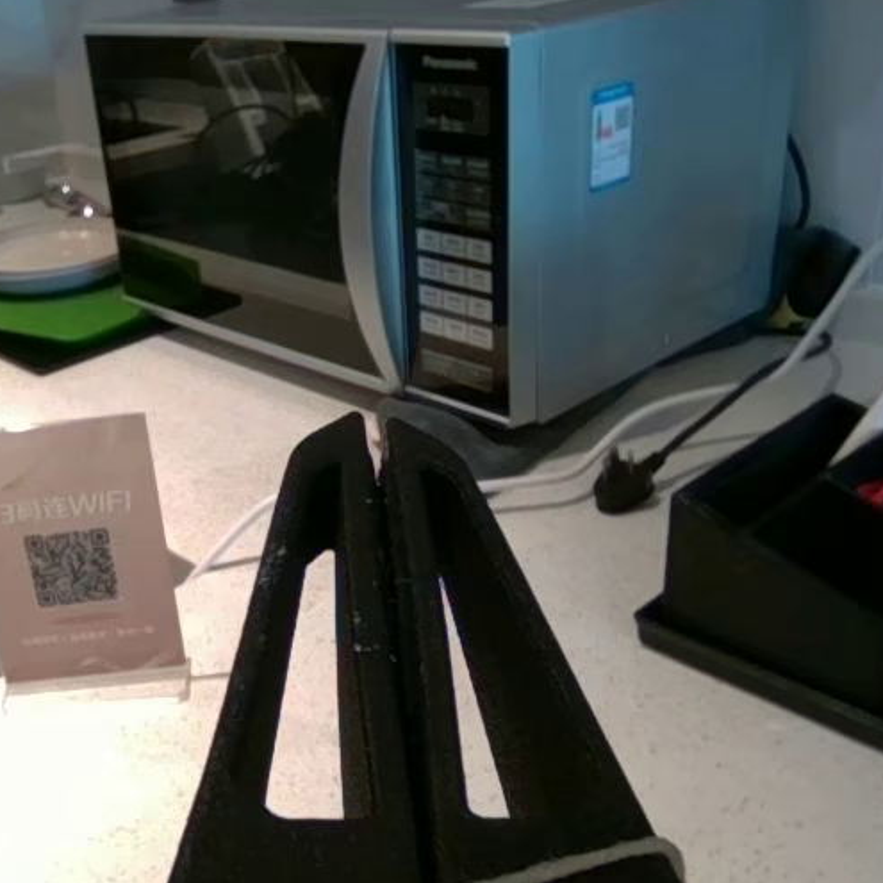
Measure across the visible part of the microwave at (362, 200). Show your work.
True size: about 56.2 cm
Endpoints: (109, 205), (781, 193)
Size in pixels = sqrt((781 - 109)^2 + (205 - 193)^2) = 672 px
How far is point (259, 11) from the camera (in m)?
0.85
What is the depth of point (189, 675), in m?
0.63
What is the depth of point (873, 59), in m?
0.85
